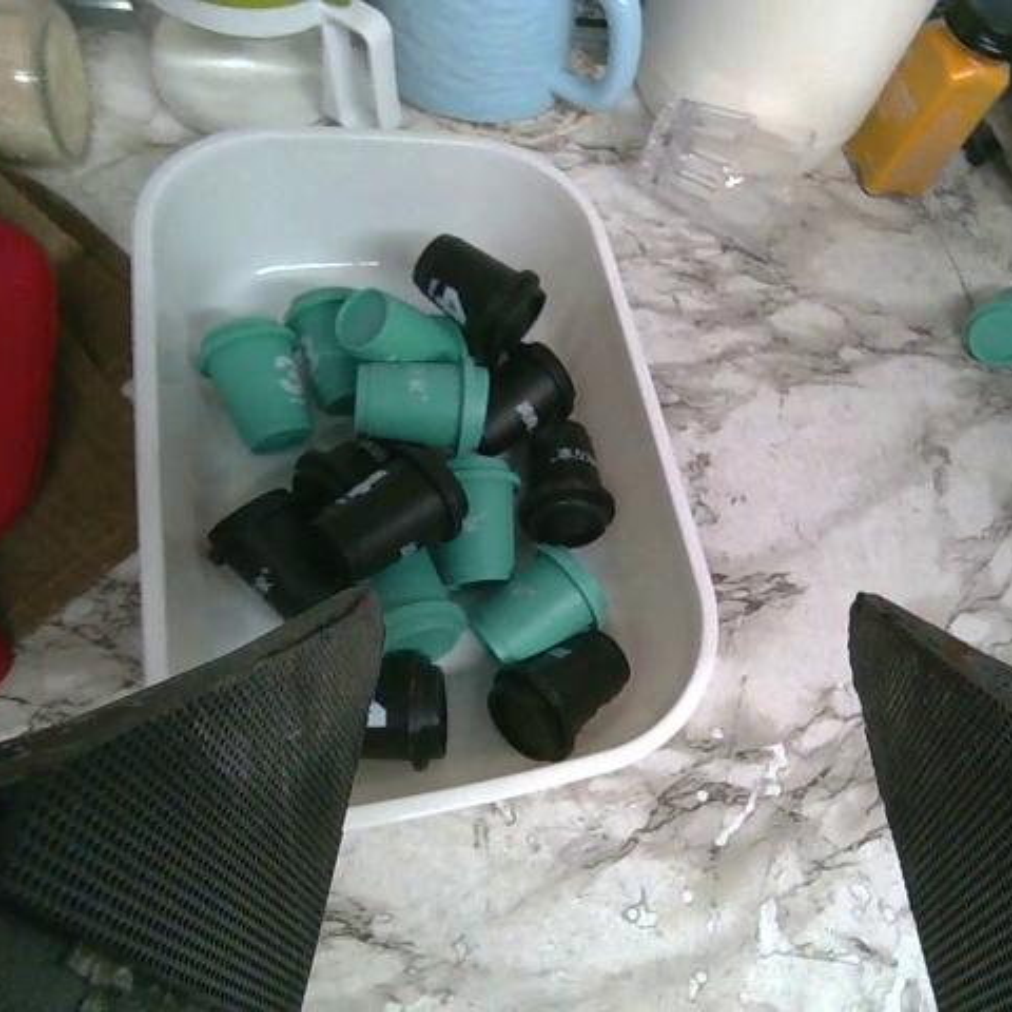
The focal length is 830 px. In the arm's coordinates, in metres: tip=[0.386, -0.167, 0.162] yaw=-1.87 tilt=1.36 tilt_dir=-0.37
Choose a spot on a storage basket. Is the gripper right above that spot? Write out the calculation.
Storage basket: pixel (180, 190)
Where the gripper would land: (477, 757)
Offset right in the image ≈ -0.121 m
Offset up in the image ≈ 0.172 m
Image right, in the arm's axes = (cos(yaw), sin(yaw)) = (cos(-1.87), sin(-1.87)) = (-0.295, -0.956)
Image up, in the arm's axes = (-sin(yaw), cos(yaw)) = (0.956, -0.295)
Move = offset right × image right + offset up × image up = -0.121 × (-0.295, -0.956) + 0.172 × (0.956, -0.295) = (0.200, 0.065) m
Goal = tip + move = (0.386, -0.167) + (0.200, 0.065) = (0.586, -0.102) m
Distance to move = √(0.200² + 0.065²) = 0.210 m
Lined up (within 0.02 m)? 0.210 ≥ 0.02, so no
